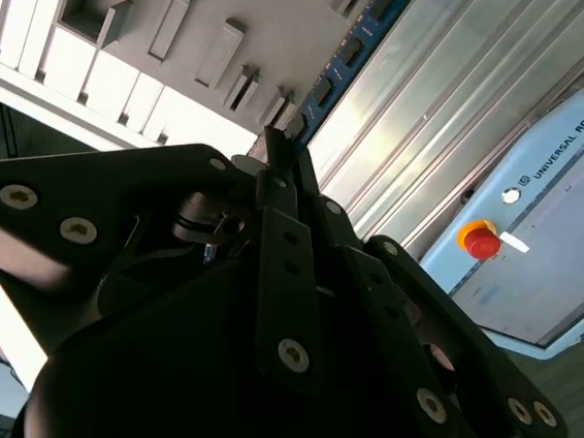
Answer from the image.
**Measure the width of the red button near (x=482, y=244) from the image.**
The red button near (x=482, y=244): about 30 millimeters.

